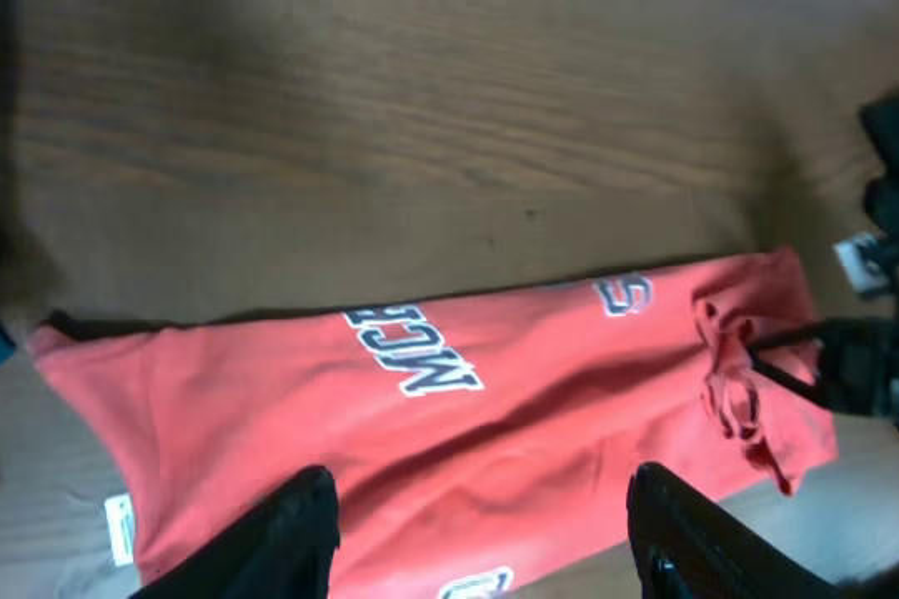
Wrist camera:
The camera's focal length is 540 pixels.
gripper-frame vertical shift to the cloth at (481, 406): 129 mm down
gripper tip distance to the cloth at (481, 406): 233 mm
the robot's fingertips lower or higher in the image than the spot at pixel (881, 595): higher
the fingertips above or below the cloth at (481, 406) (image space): below
